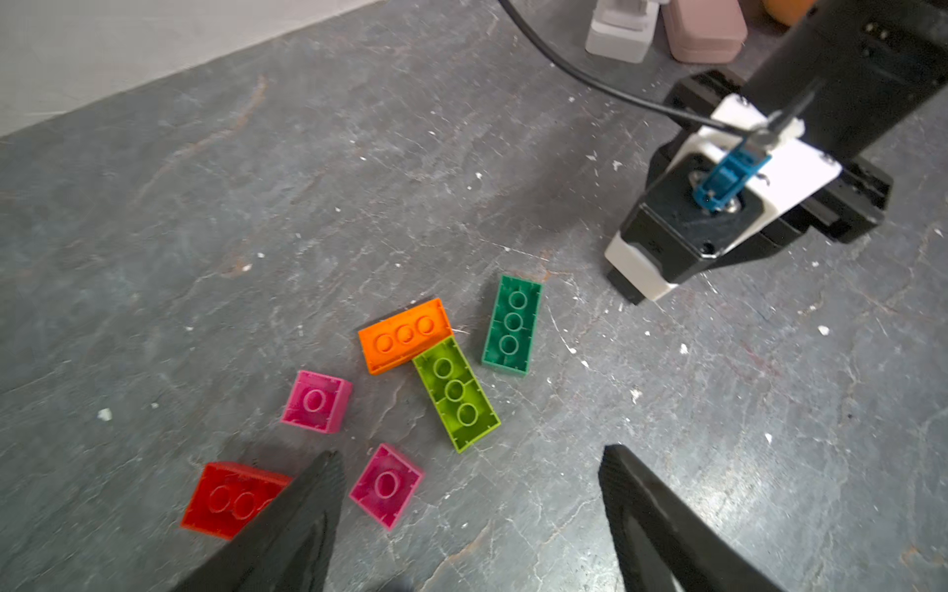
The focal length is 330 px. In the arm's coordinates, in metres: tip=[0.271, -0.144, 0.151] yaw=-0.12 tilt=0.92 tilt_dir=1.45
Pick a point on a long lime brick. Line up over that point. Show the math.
Long lime brick: at (469, 418)
Where the gripper would land: (474, 462)
Offset right in the picture ≈ -0.003 m
Offset up in the picture ≈ 0.025 m
Picture right, in the arm's axes = (cos(yaw), sin(yaw)) = (cos(-0.12), sin(-0.12)) = (0.993, -0.120)
Picture up, in the arm's axes = (-sin(yaw), cos(yaw)) = (0.120, 0.993)
Move = offset right · picture right + offset up · picture up = -0.003 · (0.993, -0.120) + 0.025 · (0.120, 0.993) = (0.000, 0.025) m
New position = tip + move = (0.271, -0.144) + (0.000, 0.025) = (0.271, -0.119) m
Length of the move = √(0.000² + 0.025²) = 0.025 m
Lined up before moving (within 0.02 m)? 0.025 ≥ 0.02, so no
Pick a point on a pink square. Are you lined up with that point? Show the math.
Pink square: at (321, 393)
Where the gripper would land: (474, 462)
Offset right in the picture ≈ -0.101 m
Offset up in the picture ≈ 0.039 m
Picture right, in the arm's axes = (cos(yaw), sin(yaw)) = (cos(-0.12), sin(-0.12)) = (0.993, -0.120)
Picture up, in the arm's axes = (-sin(yaw), cos(yaw)) = (0.120, 0.993)
Move = offset right · picture right + offset up · picture up = -0.101 · (0.993, -0.120) + 0.039 · (0.120, 0.993) = (-0.096, 0.051) m
New position = tip + move = (0.271, -0.144) + (-0.096, 0.051) = (0.175, -0.093) m
Length of the move = √((-0.096)² + 0.051²) = 0.109 m
Lined up (within 0.02 m)? 0.109 ≥ 0.02, so no
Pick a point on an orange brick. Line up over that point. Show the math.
Orange brick: at (416, 329)
Where the gripper would land: (474, 462)
Offset right in the picture ≈ -0.043 m
Offset up in the picture ≈ 0.083 m
Picture right, in the arm's axes = (cos(yaw), sin(yaw)) = (cos(-0.12), sin(-0.12)) = (0.993, -0.120)
Picture up, in the arm's axes = (-sin(yaw), cos(yaw)) = (0.120, 0.993)
Move = offset right · picture right + offset up · picture up = -0.043 · (0.993, -0.120) + 0.083 · (0.120, 0.993) = (-0.033, 0.088) m
New position = tip + move = (0.271, -0.144) + (-0.033, 0.088) = (0.238, -0.056) m
Length of the move = √((-0.033)² + 0.088²) = 0.094 m
Lined up before moving (within 0.02 m)? 0.094 ≥ 0.02, so no
